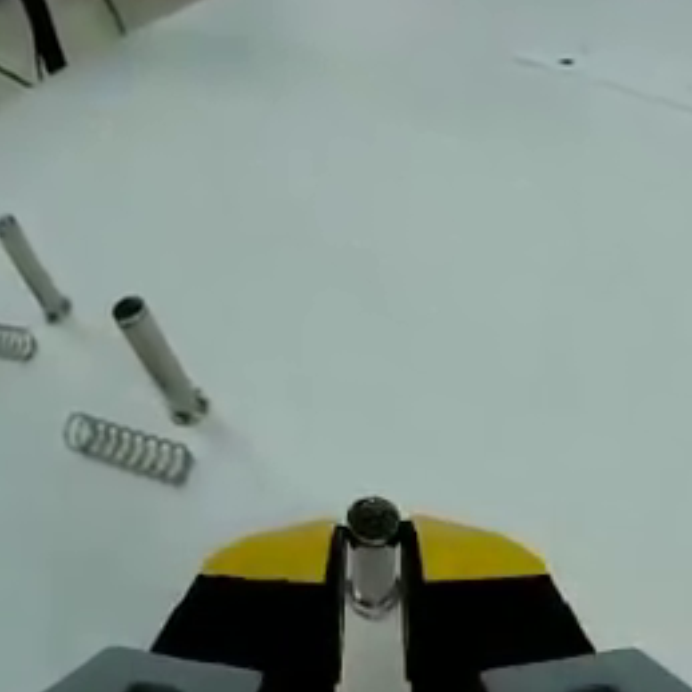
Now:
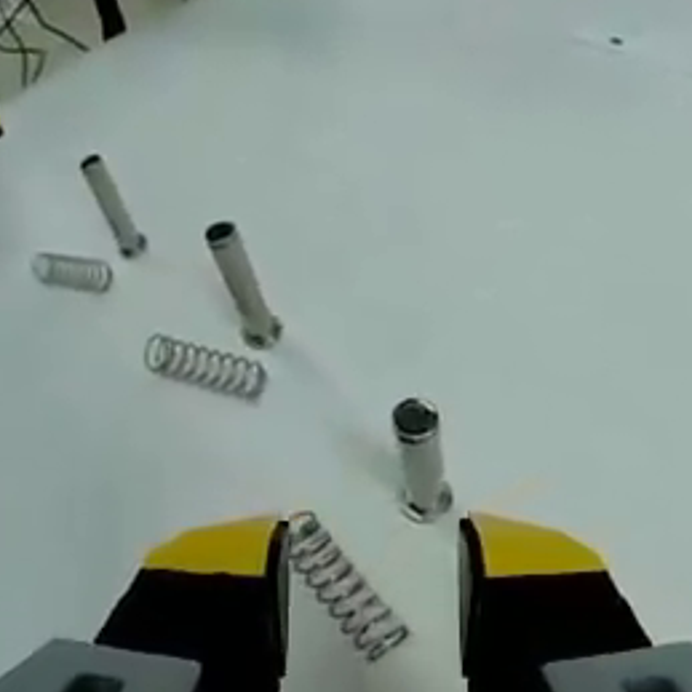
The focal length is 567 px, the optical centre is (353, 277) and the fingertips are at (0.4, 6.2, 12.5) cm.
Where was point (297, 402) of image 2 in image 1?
[228, 484]
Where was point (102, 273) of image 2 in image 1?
[26, 341]
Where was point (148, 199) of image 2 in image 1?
[69, 257]
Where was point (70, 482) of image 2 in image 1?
[0, 568]
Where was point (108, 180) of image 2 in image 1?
[24, 243]
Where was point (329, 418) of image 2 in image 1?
[266, 501]
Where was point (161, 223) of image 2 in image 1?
[84, 284]
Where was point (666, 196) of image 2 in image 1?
[624, 230]
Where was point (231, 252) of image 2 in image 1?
[142, 329]
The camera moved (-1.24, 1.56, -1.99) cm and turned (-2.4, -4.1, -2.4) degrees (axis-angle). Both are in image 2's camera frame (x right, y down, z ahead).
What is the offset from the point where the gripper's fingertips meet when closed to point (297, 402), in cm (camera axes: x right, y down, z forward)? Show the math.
In image 1: (228, 484)
Lens distortion: too large to triangulate
Depth by eye ≈ 20.8 cm
Right of the camera = (x - centre x) × depth / focal length = (297 - 353) × 20.8 / 567 = -2.1 cm
Down from the camera = (y - centre y) × depth / focal length = (402 - 277) × 20.8 / 567 = 4.6 cm
From the fingertips = (right, down, depth) - fingertips = (-2.1, 4.6, 20.8) - (0.4, 6.2, 12.5) = (-2.5, -1.6, 8.3) cm
Would closing now pinch that exact spot? no
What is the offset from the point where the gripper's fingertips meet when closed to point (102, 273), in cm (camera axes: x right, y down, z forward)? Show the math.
In image 1: (26, 341)
Lens distortion: too large to triangulate
Depth by eye ≈ 26.6 cm
Right of the camera ≈ -12.6 cm
Down from the camera ≈ -0.2 cm
From the fingertips = (right, down, depth) - fingertips = (-12.6, -0.2, 26.6) - (0.4, 6.2, 12.5) = (-13.0, -6.4, 14.1) cm
Would closing now pinch that exact spot? no
